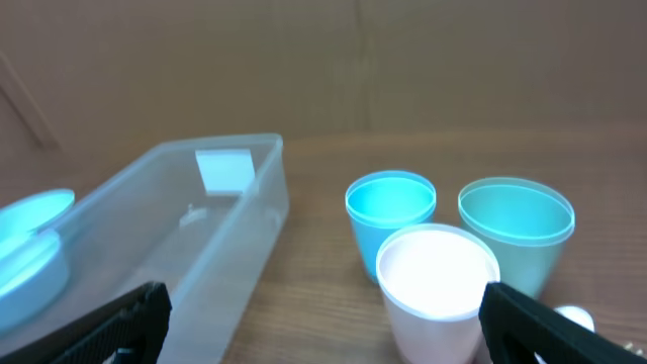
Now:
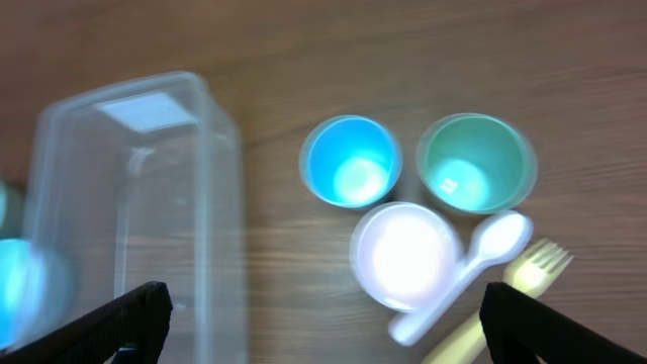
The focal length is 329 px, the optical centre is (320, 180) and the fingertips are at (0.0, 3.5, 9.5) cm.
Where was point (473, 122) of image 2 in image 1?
[507, 190]
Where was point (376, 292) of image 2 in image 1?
[392, 295]
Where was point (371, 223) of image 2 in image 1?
[401, 238]
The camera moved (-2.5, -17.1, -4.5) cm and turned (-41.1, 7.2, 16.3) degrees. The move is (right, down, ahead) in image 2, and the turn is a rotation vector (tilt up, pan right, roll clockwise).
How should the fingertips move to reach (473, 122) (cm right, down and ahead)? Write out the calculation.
Match in image 1: (507, 190)
Lens distortion: small
Corrected for the turn = (507, 190) rotated by (41.1, -7.2, -16.3) degrees = (463, -149)
Parallax in y = -149 - 122 = -271 px
Pixels from centre = -149 - 180 = -329 px
Depth = (focal length × move down - pixels from centre × move ahead) / parallax = (329 × (-17.1) - (-329) × (-4.5)) / (-271) = (-5625.9 - 1480.5) / (-271) = -7106.4 / (-271) = 26.2 cm
Right of the camera = (x - centre x) × depth / focal length = (473 - 320) × 26.2 / 329 = 12.2 cm
Down from the camera = (y - centre y) × depth / focal length = (122 - 180) × 26.2 / 329 = -4.6 cm
Offset = (right, down, depth) - fingertips = (12.2, -4.6, 26.2) - (0.0, 3.5, 9.5) = (12.2, -8.1, 16.7) cm
If I closed now, would that point be between the fingertips? no
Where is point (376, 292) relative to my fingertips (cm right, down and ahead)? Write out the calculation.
Match in image 1: (392, 295)
Lens distortion: small
Corrected for the turn = (392, 295) rotated by (41.1, -7.2, -16.3) degrees = (345, 31)
Parallax in y = 31 - 292 = -261 px
Pixels from centre = 31 - 180 = -149 px
Depth = (focal length × move down - pixels from centre × move ahead) / parallax = (329 × (-17.1) - (-149) × (-4.5)) / (-261) = (-5625.9 - 670.5) / (-261) = -6296.4 / (-261) = 24.1 cm
Right of the camera = (x - centre x) × depth / focal length = (376 - 320) × 24.1 / 329 = 4.1 cm
Down from the camera = (y - centre y) × depth / focal length = (292 - 180) × 24.1 / 329 = 8.2 cm
Offset = (right, down, depth) - fingertips = (4.1, 8.2, 24.1) - (0.0, 3.5, 9.5) = (4.1, 4.7, 14.6) cm
If I closed now, would that point be between the fingertips? no
